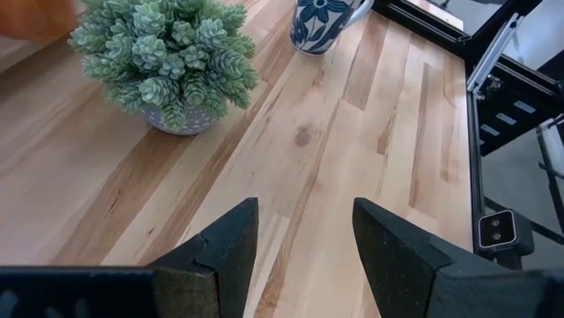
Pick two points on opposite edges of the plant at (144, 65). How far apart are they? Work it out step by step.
Real size ≈ 12.5 cm
Endpoints: (83, 65), (249, 65)
Apparent size = 249 - 83 = 166 px
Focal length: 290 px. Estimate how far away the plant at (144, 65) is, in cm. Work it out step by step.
Depth = focal length × real size / apparent size = 290 × 12.5 / 166 = 21.8 cm
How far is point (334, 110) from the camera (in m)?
0.404
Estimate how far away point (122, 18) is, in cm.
21.1
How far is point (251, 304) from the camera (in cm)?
24.6
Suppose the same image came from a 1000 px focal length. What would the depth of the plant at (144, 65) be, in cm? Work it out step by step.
Depth = focal length × real size / apparent size = 1000 × 12.5 / 166 = 75.3 cm
